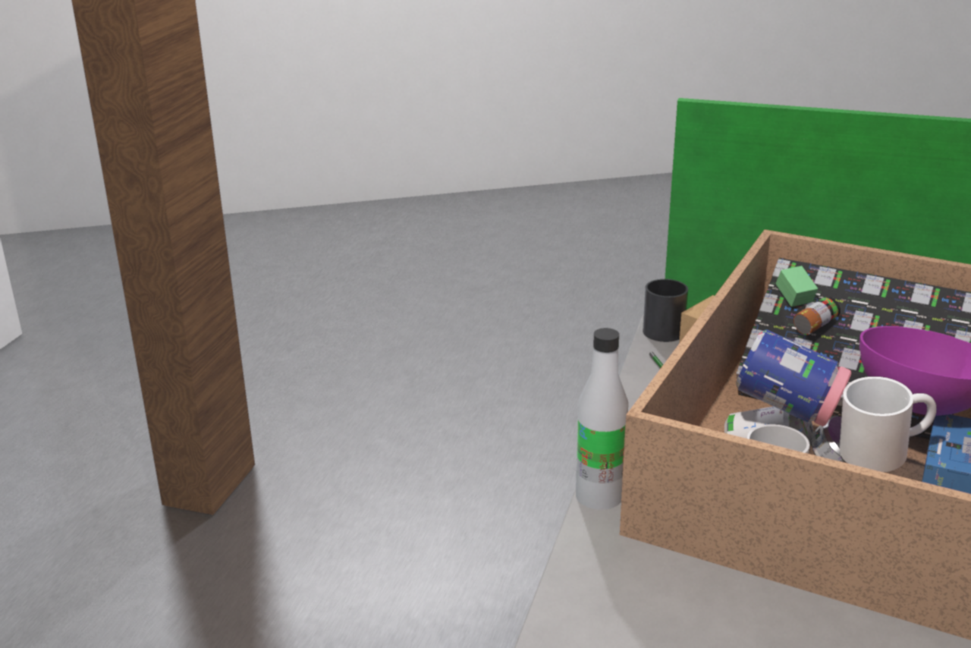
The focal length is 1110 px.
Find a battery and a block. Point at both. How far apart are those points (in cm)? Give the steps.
Battery: at (816, 315), depth ≈ 154.9 cm
Block: at (796, 286), depth ≈ 159.3 cm
Difference across the image ≈ 4.4 cm
Depth difference = 159.3 - 154.9 = 4.4 cm
Straight-line distance = √(difference across the image² + depth difference²) = √(4.4² + 4.4²) = 6.2 cm
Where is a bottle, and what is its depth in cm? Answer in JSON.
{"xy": [601, 427], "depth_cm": 132.3}
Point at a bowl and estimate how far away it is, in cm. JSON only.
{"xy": [923, 357], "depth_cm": 150.6}
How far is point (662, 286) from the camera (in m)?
1.788
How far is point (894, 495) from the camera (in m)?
1.142
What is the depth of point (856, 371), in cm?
152.8
